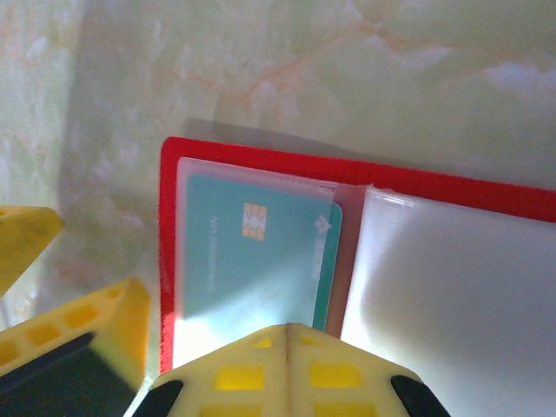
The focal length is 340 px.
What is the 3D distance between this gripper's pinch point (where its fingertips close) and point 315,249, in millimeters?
26

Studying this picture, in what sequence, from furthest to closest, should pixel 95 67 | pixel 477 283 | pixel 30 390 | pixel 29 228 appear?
pixel 29 228, pixel 95 67, pixel 30 390, pixel 477 283

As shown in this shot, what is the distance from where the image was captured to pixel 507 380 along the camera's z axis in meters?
0.072

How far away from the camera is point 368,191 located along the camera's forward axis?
0.277ft

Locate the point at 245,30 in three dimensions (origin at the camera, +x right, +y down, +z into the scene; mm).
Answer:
(-11, -57, 108)

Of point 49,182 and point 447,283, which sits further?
point 49,182

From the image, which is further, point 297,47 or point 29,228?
point 29,228

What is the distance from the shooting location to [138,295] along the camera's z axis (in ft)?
0.447

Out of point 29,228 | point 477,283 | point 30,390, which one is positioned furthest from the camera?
point 29,228

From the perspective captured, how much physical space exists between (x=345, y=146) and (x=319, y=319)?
0.049m

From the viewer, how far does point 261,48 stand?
10.5cm

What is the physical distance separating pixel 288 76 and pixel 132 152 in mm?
87

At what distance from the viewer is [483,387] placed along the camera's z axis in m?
0.075

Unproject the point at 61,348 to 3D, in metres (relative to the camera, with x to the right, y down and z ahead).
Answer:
(-0.068, 0.043, 0.103)

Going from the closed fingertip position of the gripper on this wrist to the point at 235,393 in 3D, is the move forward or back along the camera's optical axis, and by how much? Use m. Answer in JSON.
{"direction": "back", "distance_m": 0.033}

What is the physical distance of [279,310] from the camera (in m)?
0.103

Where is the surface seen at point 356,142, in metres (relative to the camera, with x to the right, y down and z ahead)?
(0.021, -0.018, 0.092)

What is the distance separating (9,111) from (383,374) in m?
0.277

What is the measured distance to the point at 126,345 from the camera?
4.73 inches

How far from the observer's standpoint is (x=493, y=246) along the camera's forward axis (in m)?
0.071

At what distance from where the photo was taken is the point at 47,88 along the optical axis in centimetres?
19.1

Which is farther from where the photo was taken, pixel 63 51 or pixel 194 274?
pixel 63 51

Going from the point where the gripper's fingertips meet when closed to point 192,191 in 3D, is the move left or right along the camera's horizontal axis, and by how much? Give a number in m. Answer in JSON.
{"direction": "left", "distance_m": 0.031}

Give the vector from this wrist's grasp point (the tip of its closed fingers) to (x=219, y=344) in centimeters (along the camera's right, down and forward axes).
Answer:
(-2.3, 1.1, 2.6)

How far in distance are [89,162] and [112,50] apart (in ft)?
0.190

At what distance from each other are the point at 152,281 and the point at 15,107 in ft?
0.546
